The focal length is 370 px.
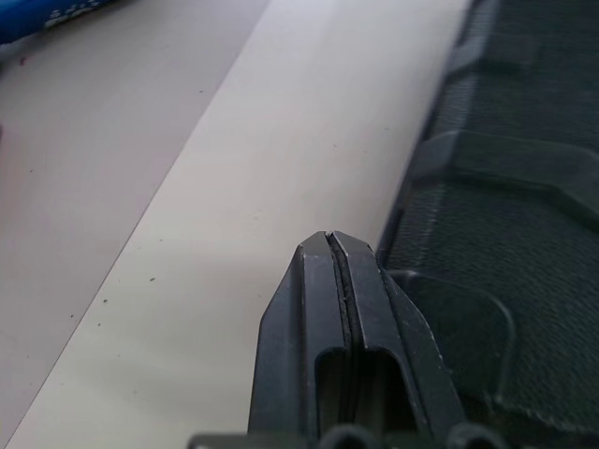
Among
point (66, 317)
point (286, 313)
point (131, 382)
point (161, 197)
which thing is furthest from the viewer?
point (161, 197)

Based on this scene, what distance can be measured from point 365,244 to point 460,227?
2.7 cm

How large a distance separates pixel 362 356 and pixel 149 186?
0.576 ft

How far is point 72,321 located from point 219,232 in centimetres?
7.8

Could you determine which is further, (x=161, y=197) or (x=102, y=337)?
(x=161, y=197)

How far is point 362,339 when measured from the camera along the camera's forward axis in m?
0.061

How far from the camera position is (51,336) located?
0.167m

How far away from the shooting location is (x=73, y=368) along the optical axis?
15.6 centimetres

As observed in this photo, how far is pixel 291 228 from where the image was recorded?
0.167m

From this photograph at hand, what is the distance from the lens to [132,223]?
0.192m

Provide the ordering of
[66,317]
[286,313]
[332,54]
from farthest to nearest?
[332,54] → [66,317] → [286,313]

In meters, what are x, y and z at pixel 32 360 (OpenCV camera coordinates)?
(-0.118, 0.059, 0.163)

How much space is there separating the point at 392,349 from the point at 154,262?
141 millimetres

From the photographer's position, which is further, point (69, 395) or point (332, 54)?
point (332, 54)

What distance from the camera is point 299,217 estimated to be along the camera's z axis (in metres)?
0.169

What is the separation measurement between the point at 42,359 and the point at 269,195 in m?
0.125

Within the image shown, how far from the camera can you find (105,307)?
168 millimetres

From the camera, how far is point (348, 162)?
179 mm

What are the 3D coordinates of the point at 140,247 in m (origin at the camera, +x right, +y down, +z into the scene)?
(-0.077, 0.010, 0.181)

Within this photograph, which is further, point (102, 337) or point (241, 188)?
point (241, 188)

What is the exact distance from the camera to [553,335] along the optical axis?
0.075 m

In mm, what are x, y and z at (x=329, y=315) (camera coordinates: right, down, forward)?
(5, 15, 64)
